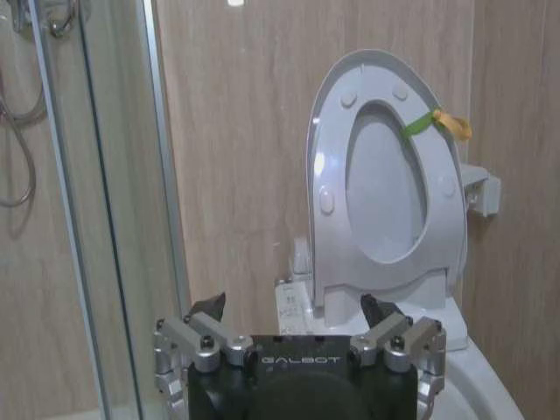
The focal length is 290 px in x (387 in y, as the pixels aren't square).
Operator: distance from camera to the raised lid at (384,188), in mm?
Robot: ~749 mm
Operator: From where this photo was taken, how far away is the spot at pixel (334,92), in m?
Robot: ~0.713 m
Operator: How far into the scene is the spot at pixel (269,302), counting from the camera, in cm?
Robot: ~106.1 cm
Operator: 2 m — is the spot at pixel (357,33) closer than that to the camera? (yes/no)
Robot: yes
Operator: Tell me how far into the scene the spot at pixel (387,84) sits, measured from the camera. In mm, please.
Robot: ~715 mm
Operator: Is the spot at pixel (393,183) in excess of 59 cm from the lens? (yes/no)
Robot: yes
